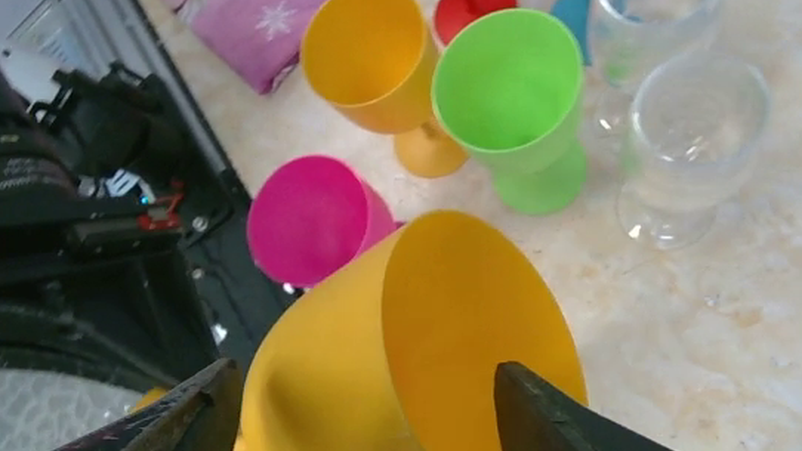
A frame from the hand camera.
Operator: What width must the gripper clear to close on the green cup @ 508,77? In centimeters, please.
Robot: It measures about 8.0 centimeters.
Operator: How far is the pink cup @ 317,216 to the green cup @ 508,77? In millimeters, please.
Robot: About 157 millimeters.
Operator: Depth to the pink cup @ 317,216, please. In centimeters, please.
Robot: Close to 40.9 centimeters.
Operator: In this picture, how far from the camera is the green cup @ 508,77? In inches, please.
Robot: About 14.6 inches.
